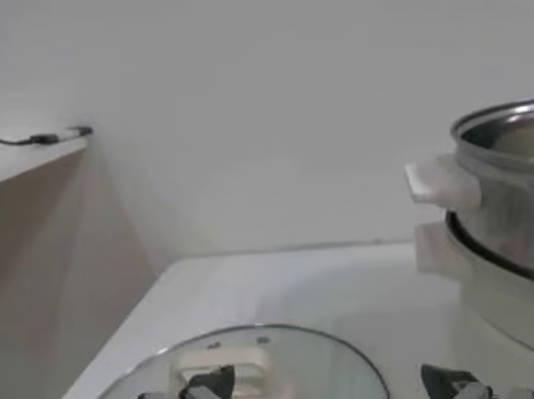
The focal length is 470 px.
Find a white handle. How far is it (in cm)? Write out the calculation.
Position in the image: (444, 184)
Edges: (410, 191), (475, 178)
Size in the image = √((475 − 410)² + (191 − 178)²) = 66 px
Actual size ≈ 4.3 cm
Depth = focal length × actual size ÷ size in the image = 470 × 4.3 ÷ 66 = 30.6 cm
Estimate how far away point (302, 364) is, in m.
0.464
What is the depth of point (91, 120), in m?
0.683
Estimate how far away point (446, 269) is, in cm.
34.9
